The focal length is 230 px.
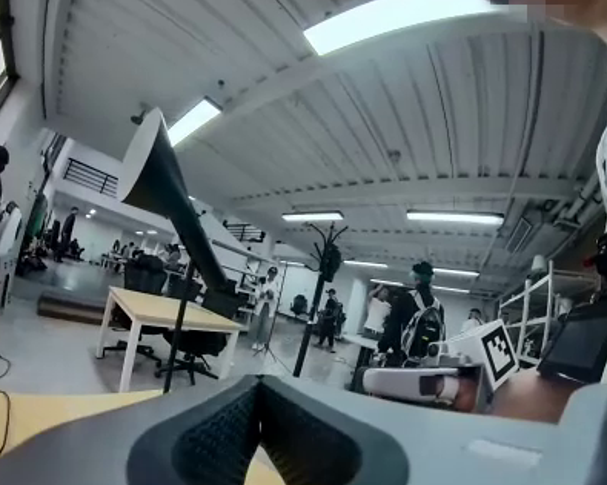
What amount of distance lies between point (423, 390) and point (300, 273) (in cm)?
507.7

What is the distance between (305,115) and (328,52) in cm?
103.6

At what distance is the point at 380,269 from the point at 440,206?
241.8 centimetres

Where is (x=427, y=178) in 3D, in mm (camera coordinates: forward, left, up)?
(2789, -1557, 794)

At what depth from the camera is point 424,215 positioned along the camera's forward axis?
2926 millimetres

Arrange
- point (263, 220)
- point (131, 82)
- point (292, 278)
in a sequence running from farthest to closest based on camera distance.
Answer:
point (292, 278) → point (263, 220) → point (131, 82)

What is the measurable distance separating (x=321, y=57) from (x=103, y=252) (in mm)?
5884

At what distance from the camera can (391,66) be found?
1529mm

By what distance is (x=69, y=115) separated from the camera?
2.162 metres

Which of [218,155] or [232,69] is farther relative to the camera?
[218,155]

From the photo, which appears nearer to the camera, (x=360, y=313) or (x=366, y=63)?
(x=366, y=63)

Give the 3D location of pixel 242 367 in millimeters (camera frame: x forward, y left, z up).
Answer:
(2795, 787, -1707)

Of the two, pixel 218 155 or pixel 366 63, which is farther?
pixel 218 155

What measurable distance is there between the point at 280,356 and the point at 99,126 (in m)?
4.918

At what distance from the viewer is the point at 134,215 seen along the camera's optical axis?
4.335m

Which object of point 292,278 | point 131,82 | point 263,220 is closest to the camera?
point 131,82

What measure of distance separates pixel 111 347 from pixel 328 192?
11.421ft

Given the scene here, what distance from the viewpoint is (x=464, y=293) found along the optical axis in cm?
484.3

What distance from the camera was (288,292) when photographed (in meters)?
5.203

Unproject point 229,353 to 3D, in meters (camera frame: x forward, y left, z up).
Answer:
(1.879, 0.643, -1.017)

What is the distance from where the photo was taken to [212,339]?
1975mm

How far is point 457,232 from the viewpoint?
12.999 feet

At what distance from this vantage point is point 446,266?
4893 mm
